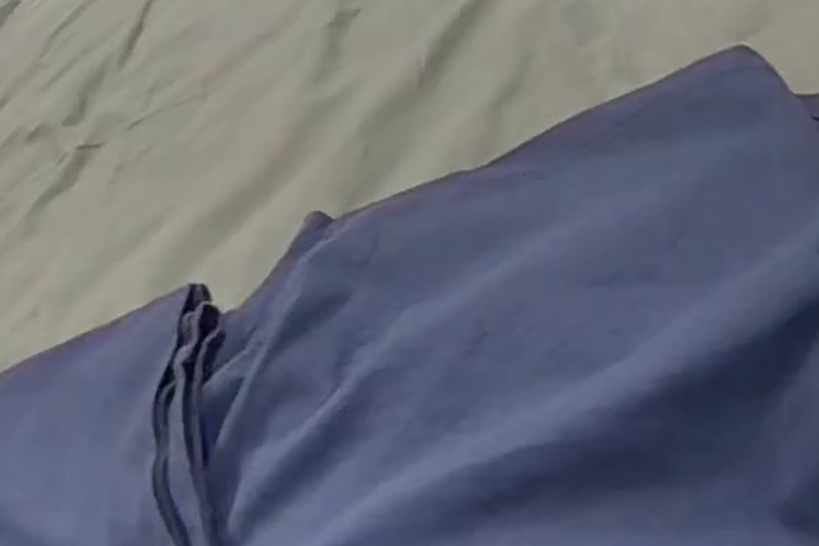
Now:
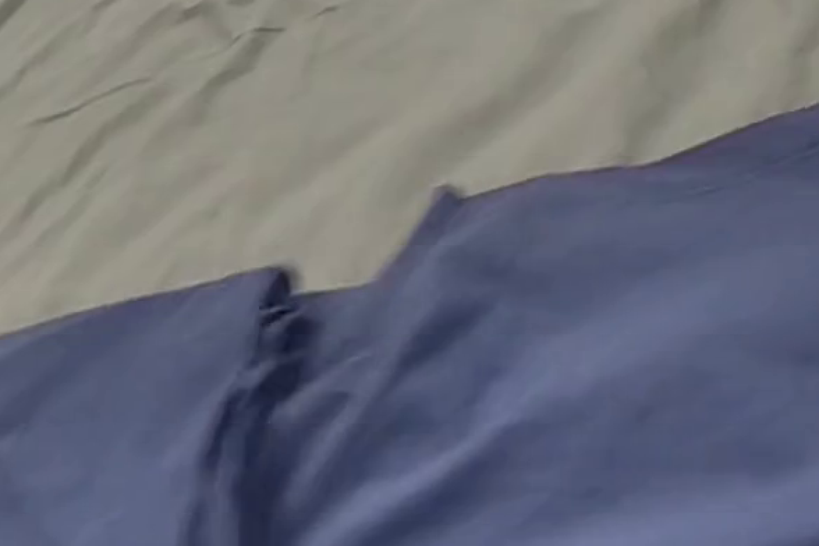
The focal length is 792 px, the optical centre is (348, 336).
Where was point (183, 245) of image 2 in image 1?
[11, 342]
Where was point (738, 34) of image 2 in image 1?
[448, 99]
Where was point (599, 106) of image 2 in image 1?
[324, 183]
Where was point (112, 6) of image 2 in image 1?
out of view
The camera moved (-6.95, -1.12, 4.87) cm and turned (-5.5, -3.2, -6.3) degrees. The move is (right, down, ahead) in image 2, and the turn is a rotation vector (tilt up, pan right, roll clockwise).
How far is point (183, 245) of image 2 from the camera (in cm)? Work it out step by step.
In image 1: (11, 342)
Lens distortion: too large to triangulate
Depth by eye ≈ 30.2 cm
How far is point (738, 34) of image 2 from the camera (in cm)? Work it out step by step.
In image 1: (448, 99)
Lens distortion: too large to triangulate
Depth by eye ≈ 24.7 cm
